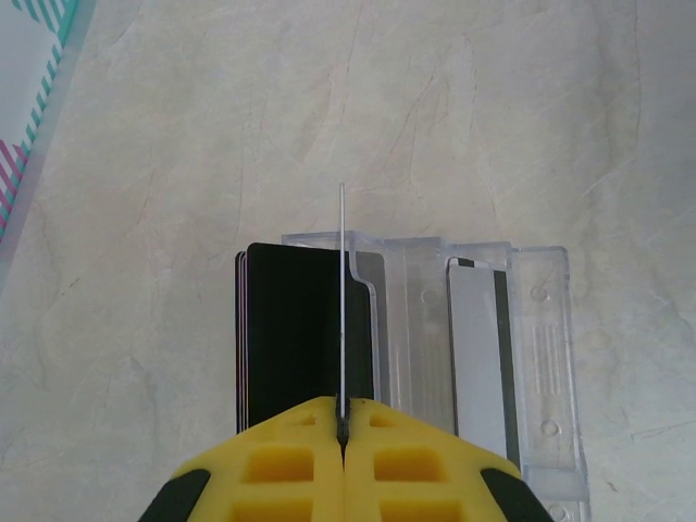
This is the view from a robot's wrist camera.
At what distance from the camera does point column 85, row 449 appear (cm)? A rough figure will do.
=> Depth: 26 centimetres.
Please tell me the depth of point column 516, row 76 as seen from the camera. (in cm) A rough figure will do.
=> About 22 centimetres from the camera.
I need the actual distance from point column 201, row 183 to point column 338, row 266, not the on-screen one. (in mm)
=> That's roughly 154 millimetres.
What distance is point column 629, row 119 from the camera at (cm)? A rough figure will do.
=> Roughly 20 centimetres.
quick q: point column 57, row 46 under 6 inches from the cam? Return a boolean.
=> False
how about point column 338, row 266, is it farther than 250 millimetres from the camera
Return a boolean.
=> False
